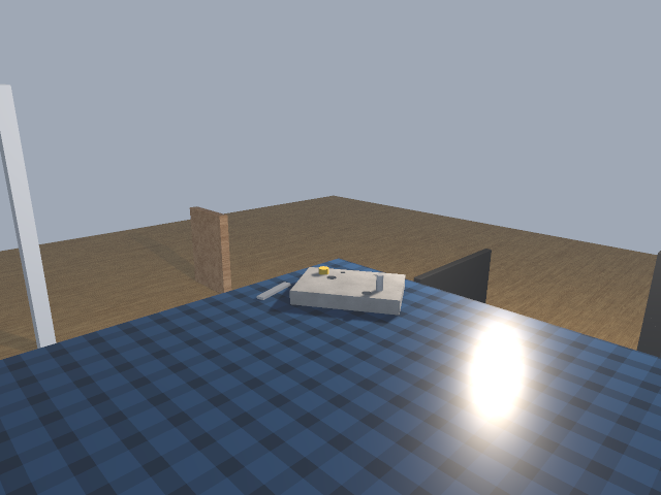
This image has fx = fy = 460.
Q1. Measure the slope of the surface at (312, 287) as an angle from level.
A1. 1°

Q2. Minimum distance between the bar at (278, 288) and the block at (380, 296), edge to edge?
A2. 3 cm

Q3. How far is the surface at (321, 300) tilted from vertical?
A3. 0°

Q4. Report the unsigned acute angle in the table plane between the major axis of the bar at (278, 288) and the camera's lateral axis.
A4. 60°

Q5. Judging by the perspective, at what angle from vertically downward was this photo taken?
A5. 74°

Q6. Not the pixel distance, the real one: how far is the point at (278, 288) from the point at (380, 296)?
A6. 23 cm

